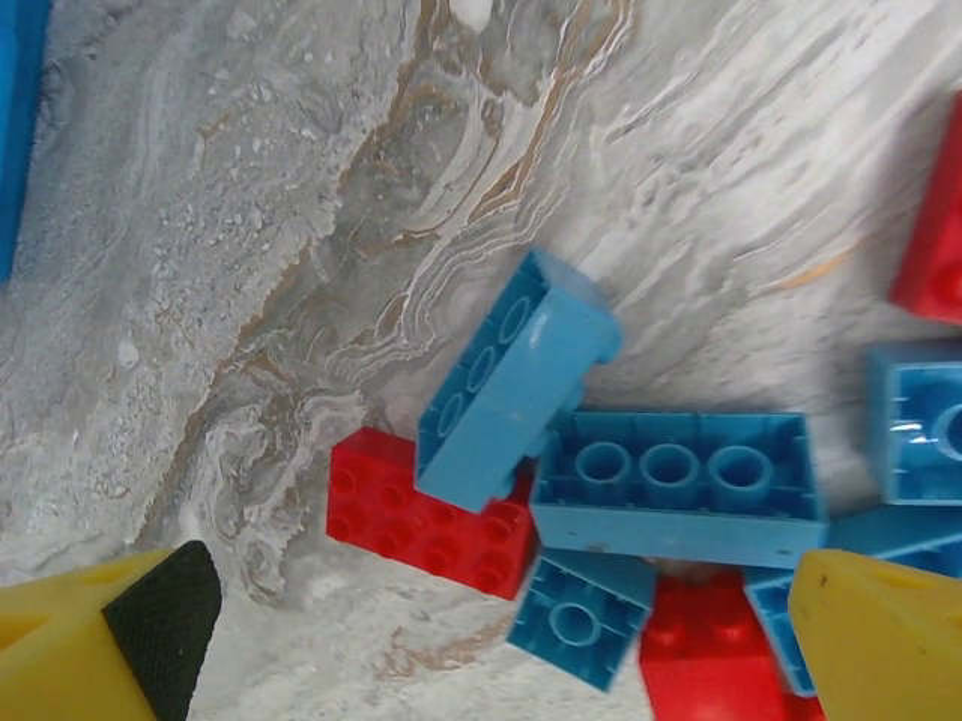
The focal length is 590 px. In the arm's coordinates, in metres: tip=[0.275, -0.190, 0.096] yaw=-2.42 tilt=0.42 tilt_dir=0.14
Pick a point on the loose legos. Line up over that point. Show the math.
Loose legos: at (668, 479)
Spot straight below the gripper: (583, 445)
Offset right in the picture ≈ 0.022 m
Offset up in the picture ≈ -0.007 m
Picture right, in the arm's axes = (cos(yaw), sin(yaw)) = (cos(-2.42), sin(-2.42)) = (-0.751, -0.661)
Picture up, in the arm's axes = (-sin(yaw), cos(yaw)) = (0.661, -0.751)
Move = offset right × picture right + offset up × picture up = 0.022 × (-0.751, -0.661) + (-0.007) × (0.661, -0.751) = (-0.021, -0.009) m
Goal = tip + move = (0.275, -0.190) + (-0.021, -0.009) = (0.254, -0.199) m
Length of the move = √((-0.021)² + (-0.009)²) = 0.023 m
Already lined up (within 0.02 m)? 0.023 ≥ 0.02, so no
